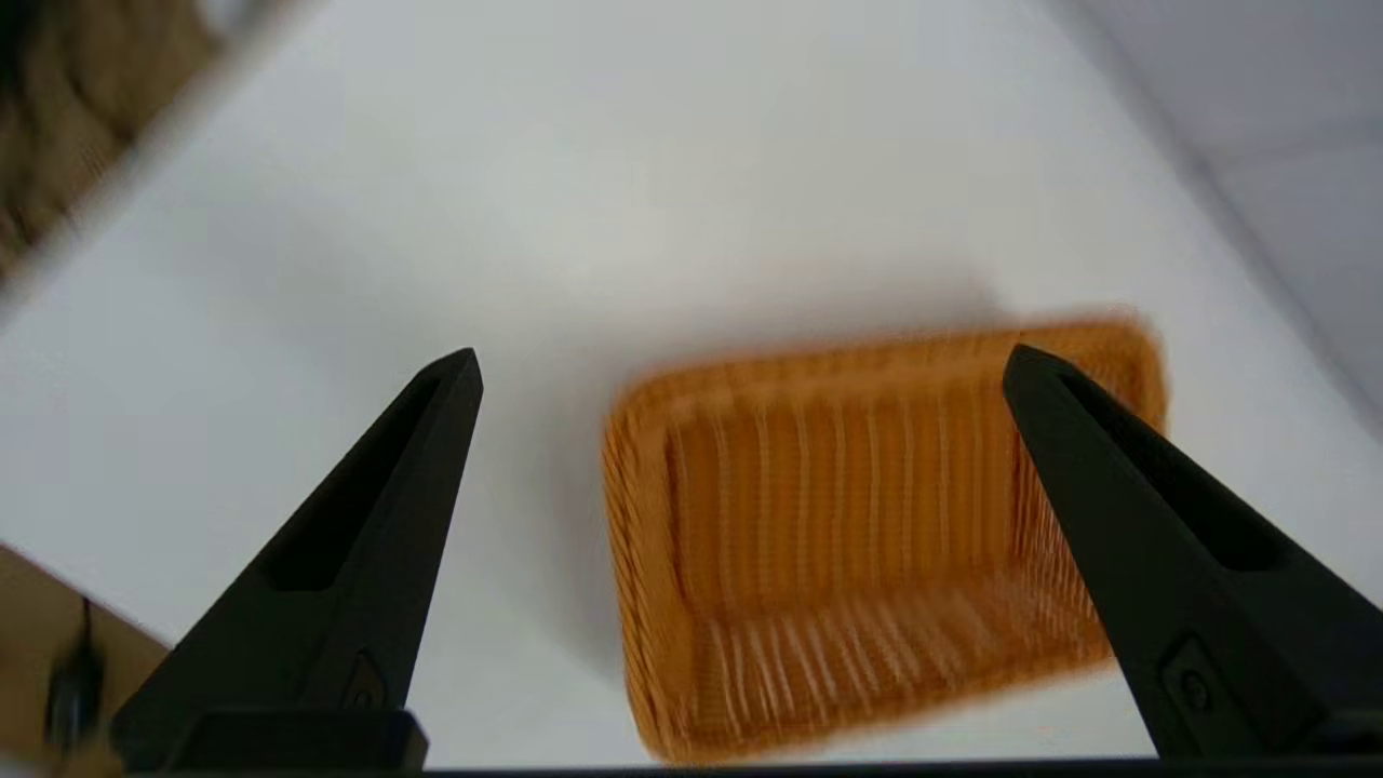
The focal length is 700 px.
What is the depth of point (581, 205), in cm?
37.4
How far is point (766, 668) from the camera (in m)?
0.39
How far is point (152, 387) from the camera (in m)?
0.34
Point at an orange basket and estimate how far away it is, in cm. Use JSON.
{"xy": [851, 590], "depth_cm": 43.5}
